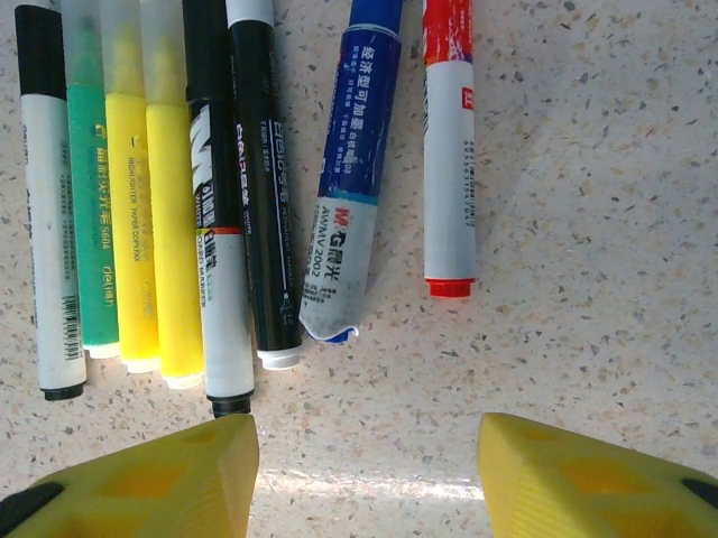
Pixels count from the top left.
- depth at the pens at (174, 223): 15.0 centimetres.
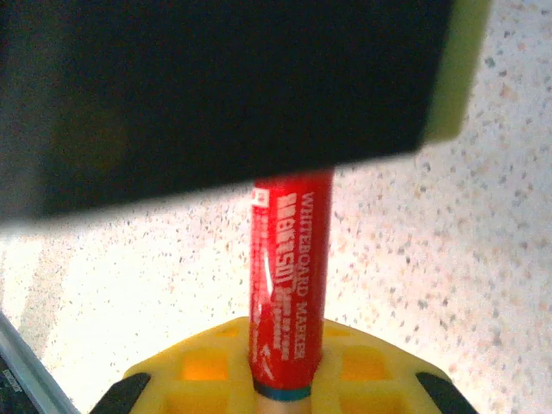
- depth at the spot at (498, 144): 14.5 centimetres.
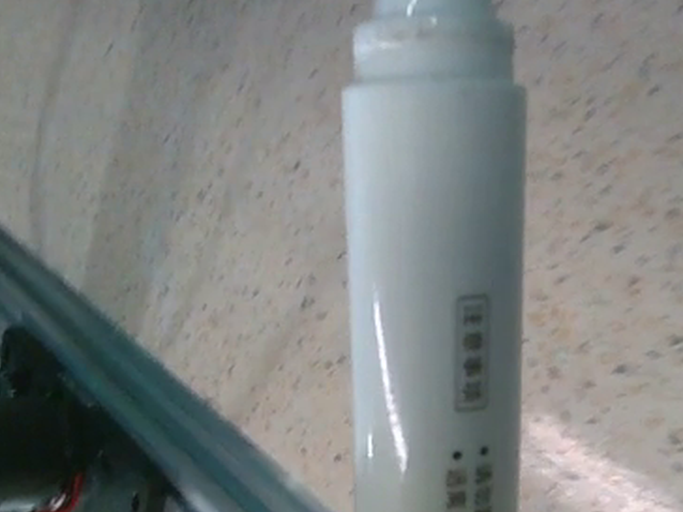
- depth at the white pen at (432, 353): 5.9 centimetres.
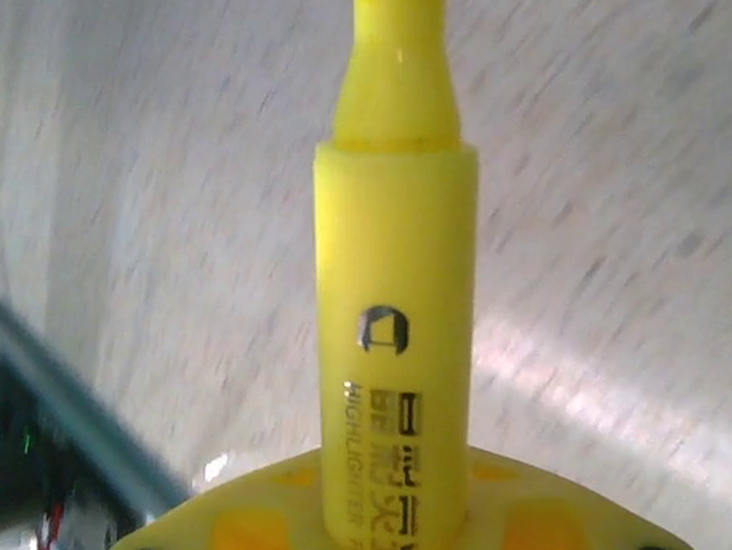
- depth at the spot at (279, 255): 23.7 centimetres.
